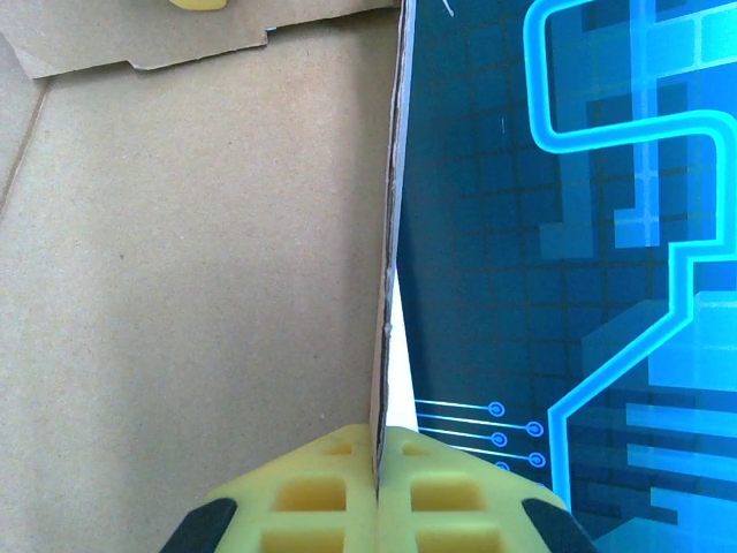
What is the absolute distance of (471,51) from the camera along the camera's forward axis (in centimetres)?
41.1

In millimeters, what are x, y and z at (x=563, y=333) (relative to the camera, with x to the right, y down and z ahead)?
(187, 51, 435)

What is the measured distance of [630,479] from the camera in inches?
17.22

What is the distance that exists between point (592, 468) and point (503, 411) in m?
0.10

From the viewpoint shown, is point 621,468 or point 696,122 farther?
point 621,468

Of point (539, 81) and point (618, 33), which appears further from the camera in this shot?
point (539, 81)

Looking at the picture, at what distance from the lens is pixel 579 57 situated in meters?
0.37

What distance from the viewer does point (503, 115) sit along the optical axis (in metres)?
0.41

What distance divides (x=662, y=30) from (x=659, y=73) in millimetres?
30

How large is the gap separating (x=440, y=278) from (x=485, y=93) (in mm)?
186

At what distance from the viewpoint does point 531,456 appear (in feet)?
1.58

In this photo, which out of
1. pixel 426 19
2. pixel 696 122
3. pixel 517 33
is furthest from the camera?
pixel 426 19

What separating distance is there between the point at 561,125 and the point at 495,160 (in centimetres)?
6.3

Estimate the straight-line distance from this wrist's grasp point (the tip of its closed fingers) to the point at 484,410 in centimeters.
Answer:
43.6

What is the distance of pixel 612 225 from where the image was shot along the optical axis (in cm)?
39.2

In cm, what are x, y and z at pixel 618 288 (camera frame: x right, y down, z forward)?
(22.3, 0.7, 40.2)

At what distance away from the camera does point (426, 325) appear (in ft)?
1.66

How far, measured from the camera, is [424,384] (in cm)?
52.5

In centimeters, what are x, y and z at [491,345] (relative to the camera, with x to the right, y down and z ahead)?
(12.7, 6.7, 47.4)

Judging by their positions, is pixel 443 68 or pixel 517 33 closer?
pixel 517 33

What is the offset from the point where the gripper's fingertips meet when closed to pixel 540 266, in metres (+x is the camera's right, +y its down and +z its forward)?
(0.162, -0.048, 0.337)

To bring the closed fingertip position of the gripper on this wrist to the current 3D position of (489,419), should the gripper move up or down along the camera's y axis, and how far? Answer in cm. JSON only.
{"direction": "down", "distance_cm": 11.8}

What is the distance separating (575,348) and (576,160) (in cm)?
17.6

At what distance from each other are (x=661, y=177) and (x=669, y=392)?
0.19 meters

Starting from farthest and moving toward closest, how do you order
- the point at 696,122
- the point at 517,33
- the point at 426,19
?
the point at 426,19, the point at 517,33, the point at 696,122

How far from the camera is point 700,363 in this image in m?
0.39
